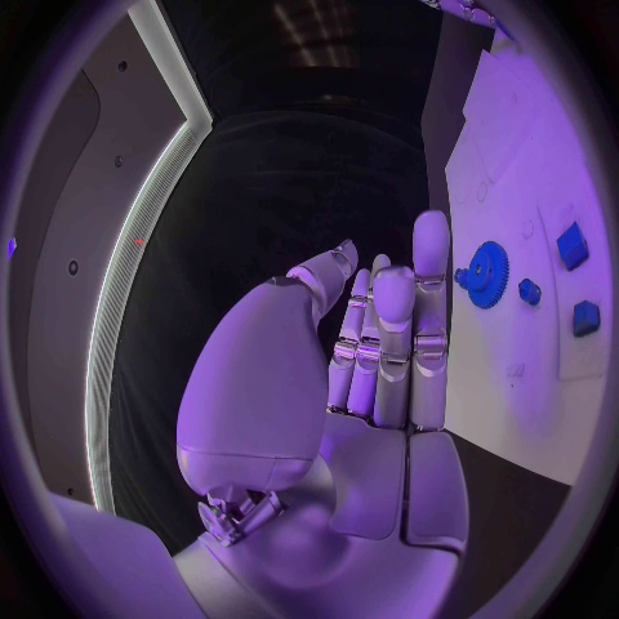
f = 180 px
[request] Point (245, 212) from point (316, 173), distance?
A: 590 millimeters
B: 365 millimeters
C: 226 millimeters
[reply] B: 365 millimeters
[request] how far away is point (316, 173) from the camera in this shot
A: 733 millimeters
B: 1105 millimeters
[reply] A: 733 millimeters
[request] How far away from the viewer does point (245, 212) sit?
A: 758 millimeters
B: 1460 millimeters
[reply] A: 758 millimeters
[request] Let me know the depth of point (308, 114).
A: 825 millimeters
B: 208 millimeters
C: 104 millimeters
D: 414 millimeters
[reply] A: 825 millimeters
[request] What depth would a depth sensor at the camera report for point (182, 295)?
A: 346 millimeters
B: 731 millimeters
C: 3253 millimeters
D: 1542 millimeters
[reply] B: 731 millimeters
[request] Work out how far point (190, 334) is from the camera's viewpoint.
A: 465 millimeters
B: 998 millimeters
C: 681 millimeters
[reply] C: 681 millimeters
